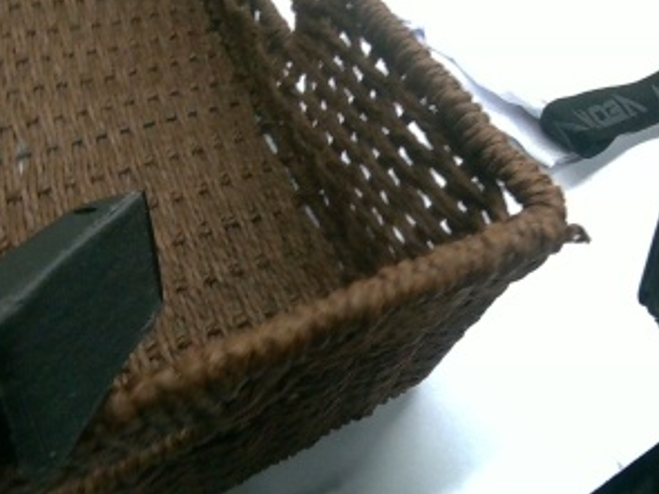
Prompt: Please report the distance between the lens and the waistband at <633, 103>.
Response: Approximately 30 centimeters.

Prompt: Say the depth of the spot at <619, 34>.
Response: Approximately 38 centimeters.

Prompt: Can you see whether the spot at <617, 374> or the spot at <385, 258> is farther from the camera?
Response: The spot at <617, 374>.

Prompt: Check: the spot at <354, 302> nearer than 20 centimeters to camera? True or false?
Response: True.

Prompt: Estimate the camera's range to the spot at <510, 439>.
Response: Approximately 20 centimeters.

